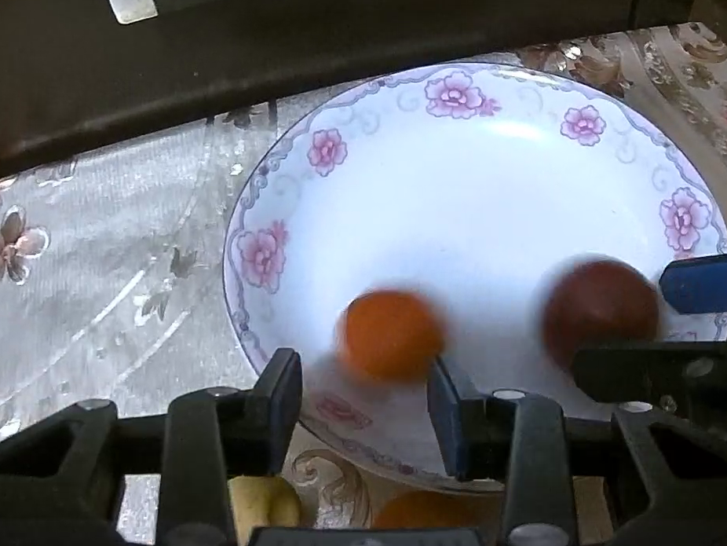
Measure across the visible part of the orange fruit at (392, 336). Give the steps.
Actual span ≈ 3.8 cm
Edge pixels: (337, 336), (446, 336)
Span in pixels = 446 − 337 = 109 px
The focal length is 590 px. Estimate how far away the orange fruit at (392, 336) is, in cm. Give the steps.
Depth = focal length × actual span ÷ span in pixels = 590 × 3.8 ÷ 109 = 20.6 cm
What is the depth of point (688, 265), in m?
0.170
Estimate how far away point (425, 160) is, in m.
0.253
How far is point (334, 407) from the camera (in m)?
0.176
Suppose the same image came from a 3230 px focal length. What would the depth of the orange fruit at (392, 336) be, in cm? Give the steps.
Depth = focal length × actual span ÷ span in pixels = 3230 × 3.8 ÷ 109 = 112.6 cm
